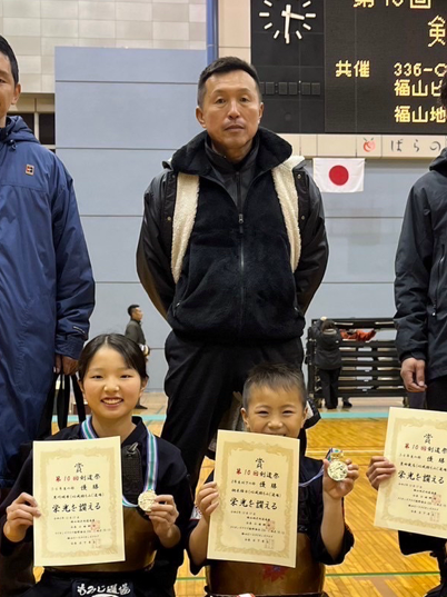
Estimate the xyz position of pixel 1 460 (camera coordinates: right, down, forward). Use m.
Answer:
(-0.65, 0.48, 2.39)

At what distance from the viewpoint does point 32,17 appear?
1199 centimetres

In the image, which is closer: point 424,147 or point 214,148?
point 214,148

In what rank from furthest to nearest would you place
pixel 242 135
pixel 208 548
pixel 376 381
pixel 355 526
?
pixel 376 381 > pixel 355 526 > pixel 242 135 > pixel 208 548

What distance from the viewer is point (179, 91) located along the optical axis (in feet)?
39.1

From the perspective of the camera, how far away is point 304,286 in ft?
8.36

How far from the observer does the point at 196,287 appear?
2386mm

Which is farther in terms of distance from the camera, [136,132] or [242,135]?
[136,132]

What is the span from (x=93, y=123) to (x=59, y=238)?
9.55 m

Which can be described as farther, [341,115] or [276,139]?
[341,115]

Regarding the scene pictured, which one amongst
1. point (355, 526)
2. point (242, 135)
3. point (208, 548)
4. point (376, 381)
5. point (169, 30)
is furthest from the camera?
point (169, 30)

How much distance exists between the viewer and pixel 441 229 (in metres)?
2.58

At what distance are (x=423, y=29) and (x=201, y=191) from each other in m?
9.30

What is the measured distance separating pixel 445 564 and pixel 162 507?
34.6 inches

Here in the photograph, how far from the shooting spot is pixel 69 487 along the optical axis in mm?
2057

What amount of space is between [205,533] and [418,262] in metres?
1.13

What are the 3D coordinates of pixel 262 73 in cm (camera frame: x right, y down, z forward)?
(52, -289, 1078)

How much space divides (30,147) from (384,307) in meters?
9.68

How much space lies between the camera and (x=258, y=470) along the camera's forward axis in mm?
2038

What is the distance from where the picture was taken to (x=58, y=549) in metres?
2.01

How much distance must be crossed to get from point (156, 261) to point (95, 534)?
2.90 feet

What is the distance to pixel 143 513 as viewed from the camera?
7.16 feet

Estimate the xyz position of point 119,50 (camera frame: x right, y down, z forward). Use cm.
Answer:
(-146, -349, 1191)
